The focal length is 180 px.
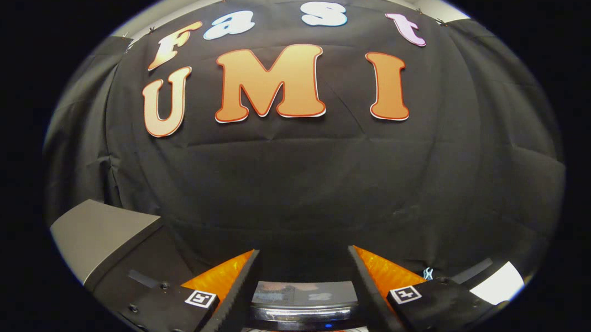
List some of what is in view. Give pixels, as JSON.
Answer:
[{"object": "washer", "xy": [304, 306]}]

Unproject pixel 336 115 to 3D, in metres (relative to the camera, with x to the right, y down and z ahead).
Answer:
(0.133, -0.193, 0.563)

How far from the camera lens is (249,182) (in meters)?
0.624

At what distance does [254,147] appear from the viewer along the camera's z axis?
598mm

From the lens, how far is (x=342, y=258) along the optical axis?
67.1 cm

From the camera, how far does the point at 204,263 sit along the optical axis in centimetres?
74.4

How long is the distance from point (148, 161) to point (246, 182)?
0.540 meters

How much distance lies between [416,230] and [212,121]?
1.011 metres

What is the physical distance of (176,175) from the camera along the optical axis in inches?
25.60

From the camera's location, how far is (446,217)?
24.63 inches

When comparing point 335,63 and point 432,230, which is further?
point 432,230

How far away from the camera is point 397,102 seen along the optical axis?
54.0cm

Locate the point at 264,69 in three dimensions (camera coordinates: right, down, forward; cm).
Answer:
(-11.0, -38.9, 54.1)

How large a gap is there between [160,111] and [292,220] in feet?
2.564

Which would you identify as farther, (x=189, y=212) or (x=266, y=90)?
(x=189, y=212)

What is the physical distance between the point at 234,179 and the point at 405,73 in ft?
2.636

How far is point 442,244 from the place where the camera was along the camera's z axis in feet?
2.177

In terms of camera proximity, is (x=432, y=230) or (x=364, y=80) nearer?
(x=364, y=80)
